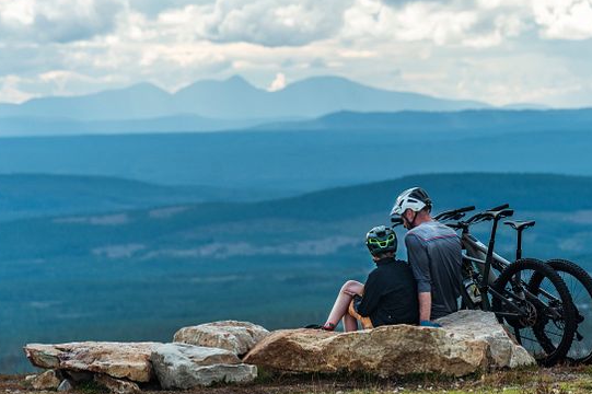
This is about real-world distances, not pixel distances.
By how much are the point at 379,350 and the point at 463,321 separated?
1716 mm

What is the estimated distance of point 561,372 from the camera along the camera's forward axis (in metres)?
16.7

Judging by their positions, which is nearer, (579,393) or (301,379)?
(579,393)

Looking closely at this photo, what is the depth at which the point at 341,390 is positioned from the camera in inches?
651

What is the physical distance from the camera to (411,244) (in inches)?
706

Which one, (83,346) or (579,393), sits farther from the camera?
(83,346)

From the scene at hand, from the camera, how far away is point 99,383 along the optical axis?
1799cm

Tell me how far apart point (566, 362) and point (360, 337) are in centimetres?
332

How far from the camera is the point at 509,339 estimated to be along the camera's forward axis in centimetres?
1725

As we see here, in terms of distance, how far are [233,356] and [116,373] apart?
73.4 inches

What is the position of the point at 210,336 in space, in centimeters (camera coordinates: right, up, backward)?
(-148, -243, -1954)

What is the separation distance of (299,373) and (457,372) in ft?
8.32

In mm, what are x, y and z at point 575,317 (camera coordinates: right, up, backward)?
(4216, -1828, -16844)

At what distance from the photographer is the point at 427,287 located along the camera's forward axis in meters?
17.8

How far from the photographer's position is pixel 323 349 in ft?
57.2

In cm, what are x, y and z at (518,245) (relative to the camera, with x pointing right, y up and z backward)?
(363, -80, -1823)

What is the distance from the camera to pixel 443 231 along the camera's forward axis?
59.7ft

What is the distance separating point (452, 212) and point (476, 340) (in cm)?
290

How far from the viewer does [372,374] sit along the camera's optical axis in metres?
17.0

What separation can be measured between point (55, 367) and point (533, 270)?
26.0 feet
